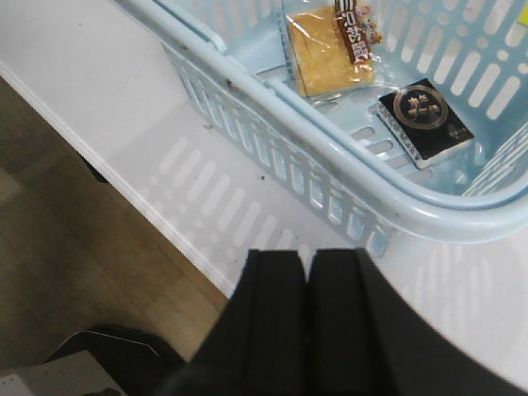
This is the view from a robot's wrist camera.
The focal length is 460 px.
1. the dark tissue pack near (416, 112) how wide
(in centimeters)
7.4 centimeters
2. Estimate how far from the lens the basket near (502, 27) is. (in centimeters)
35.6 centimeters
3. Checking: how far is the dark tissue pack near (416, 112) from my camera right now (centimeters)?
41.4 centimeters
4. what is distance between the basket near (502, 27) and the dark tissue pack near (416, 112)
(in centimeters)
9.6 centimeters
